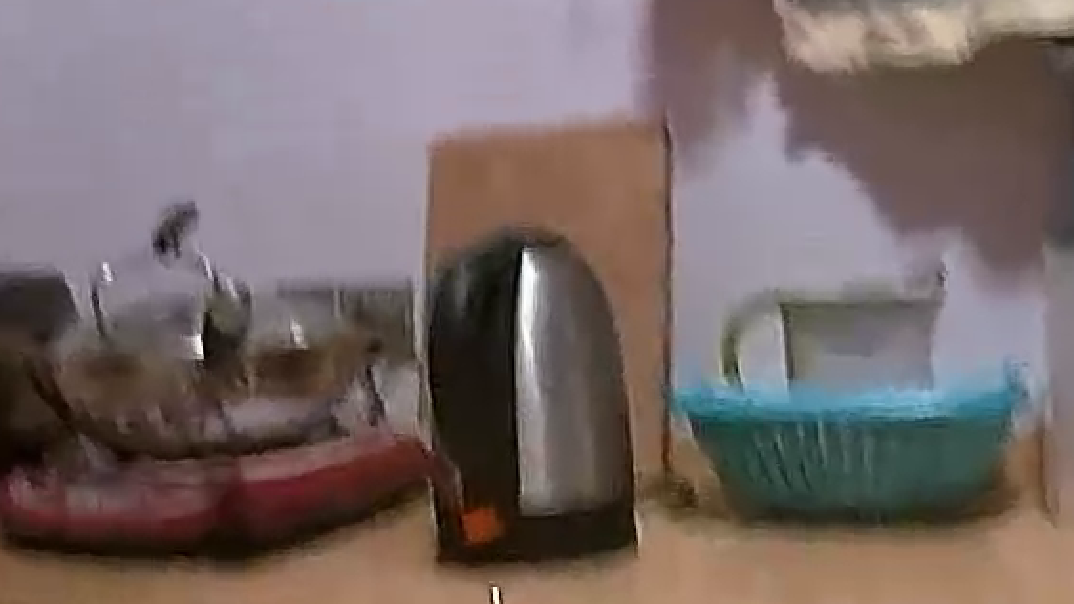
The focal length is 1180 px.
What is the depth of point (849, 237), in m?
1.07
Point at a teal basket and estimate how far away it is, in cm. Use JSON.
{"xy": [792, 452], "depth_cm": 84.9}
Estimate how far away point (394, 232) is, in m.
1.27
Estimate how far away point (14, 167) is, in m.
1.50
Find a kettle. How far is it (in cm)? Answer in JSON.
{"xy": [526, 390], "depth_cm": 79.2}
